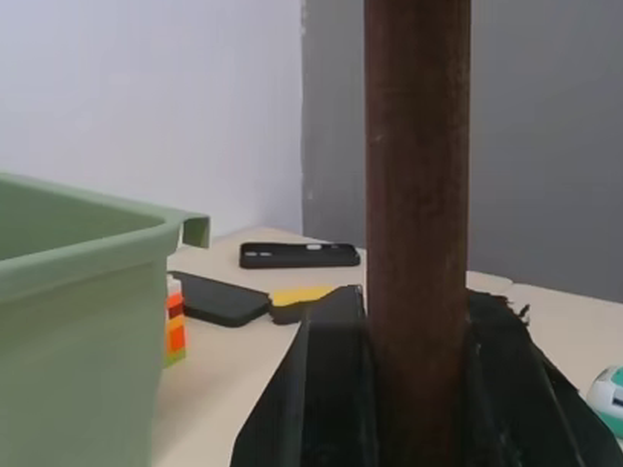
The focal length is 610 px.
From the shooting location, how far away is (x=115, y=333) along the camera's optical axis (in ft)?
1.005

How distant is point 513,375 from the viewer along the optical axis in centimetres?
6.6

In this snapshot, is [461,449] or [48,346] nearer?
[461,449]

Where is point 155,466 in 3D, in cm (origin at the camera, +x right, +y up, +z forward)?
(-9.4, -14.1, 36.8)

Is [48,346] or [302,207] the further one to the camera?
[302,207]

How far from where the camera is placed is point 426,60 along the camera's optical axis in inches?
2.72

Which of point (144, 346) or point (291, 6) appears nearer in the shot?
point (144, 346)

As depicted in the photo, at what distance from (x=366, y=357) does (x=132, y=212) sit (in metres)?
0.294

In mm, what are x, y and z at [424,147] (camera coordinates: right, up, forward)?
(13, 10, 69)

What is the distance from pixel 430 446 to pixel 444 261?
2.2 centimetres

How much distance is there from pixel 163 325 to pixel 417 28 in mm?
288

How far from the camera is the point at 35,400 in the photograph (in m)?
0.281

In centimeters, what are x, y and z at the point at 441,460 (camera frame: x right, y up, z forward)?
(1.6, -2.7, 7.1)

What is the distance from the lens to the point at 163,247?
305 millimetres

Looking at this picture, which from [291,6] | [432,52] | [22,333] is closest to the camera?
[432,52]

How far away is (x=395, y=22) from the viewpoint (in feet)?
0.230

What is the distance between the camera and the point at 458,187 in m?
0.070

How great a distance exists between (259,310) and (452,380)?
53.4 cm

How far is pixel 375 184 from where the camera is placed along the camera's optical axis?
71 mm

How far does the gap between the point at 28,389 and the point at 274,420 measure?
0.823 feet

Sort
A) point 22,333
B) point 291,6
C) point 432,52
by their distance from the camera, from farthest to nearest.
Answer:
point 291,6 → point 22,333 → point 432,52

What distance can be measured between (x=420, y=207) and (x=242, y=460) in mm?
33

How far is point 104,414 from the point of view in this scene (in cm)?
31.6
